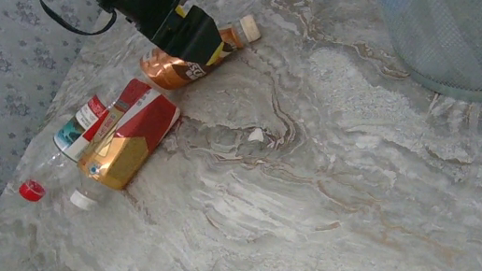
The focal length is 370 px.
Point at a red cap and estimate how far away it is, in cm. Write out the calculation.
Pixel: (33, 192)
Endpoints: (21, 185), (42, 196)
Size in pixels = √((42 − 21)² + (196 − 185)²) = 24 px
Actual size ≈ 3.3 cm
Depth = focal length × actual size / size in pixels = 370 × 3.3 / 24 = 50.9 cm
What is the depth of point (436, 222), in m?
0.295
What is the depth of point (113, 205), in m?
0.496
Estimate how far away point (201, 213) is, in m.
0.417
